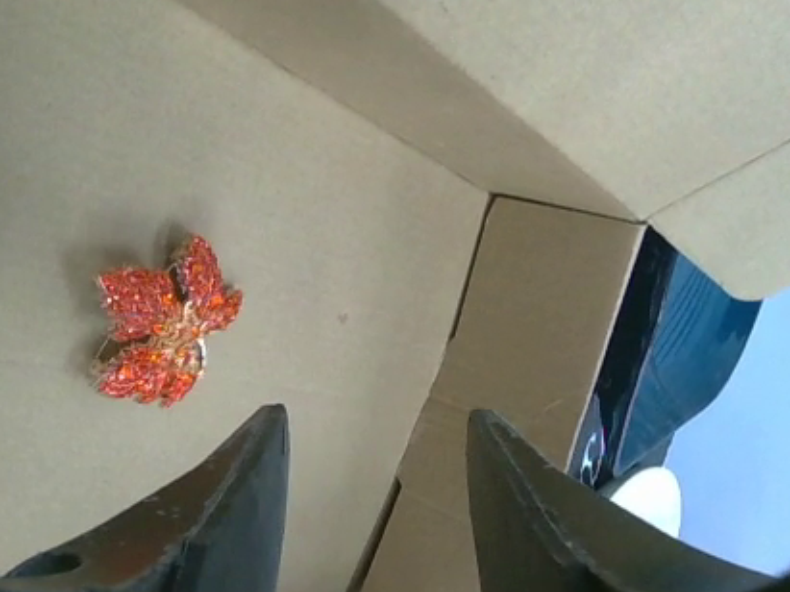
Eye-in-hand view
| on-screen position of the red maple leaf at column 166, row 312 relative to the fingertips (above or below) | Above |
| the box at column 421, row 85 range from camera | 7.4 inches |
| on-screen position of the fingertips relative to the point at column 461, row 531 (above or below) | Above |
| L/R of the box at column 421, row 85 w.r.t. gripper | Right |
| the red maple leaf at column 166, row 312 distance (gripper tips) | 2.8 inches |
